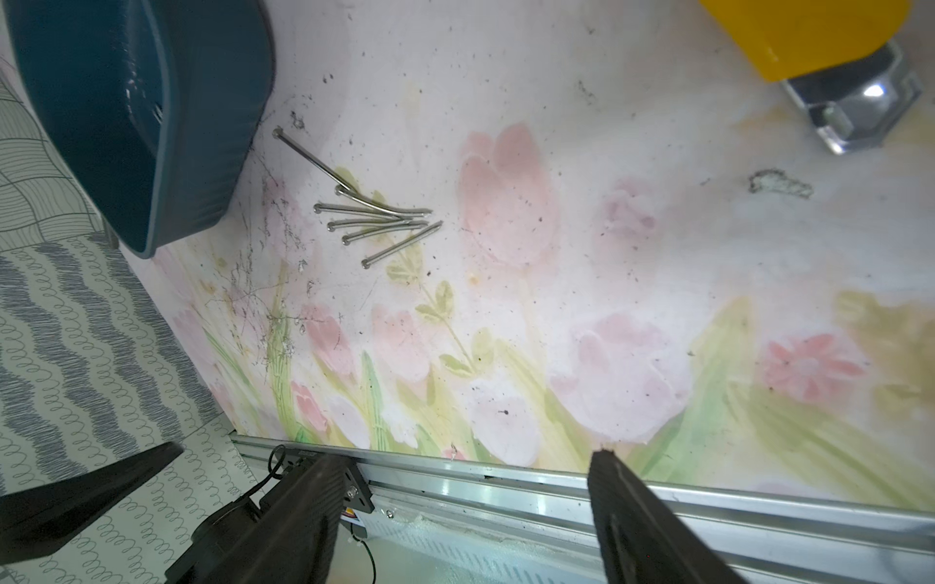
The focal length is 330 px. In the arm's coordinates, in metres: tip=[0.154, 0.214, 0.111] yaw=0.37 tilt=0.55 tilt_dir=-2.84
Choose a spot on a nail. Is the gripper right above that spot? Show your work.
Nail: at (433, 228)
Spot straight below the gripper: (565, 316)
Error right in the picture ≈ -0.081 m
Error up in the picture ≈ 0.034 m
Picture right, in the arm's axes = (cos(yaw), sin(yaw)) = (cos(0.37), sin(0.37)) = (0.932, 0.362)
Picture up, in the arm's axes = (-sin(yaw), cos(yaw)) = (-0.362, 0.932)
Move = error right * picture right + error up * picture up = -0.081 * (0.932, 0.362) + 0.034 * (-0.362, 0.932) = (-0.088, 0.002) m
Goal = tip + move = (0.154, 0.214) + (-0.088, 0.002) = (0.066, 0.216) m
Length of the move = sqrt((-0.088)^2 + 0.002^2) = 0.088 m
Lined up (within 0.02 m)? 0.088 >= 0.02, so no
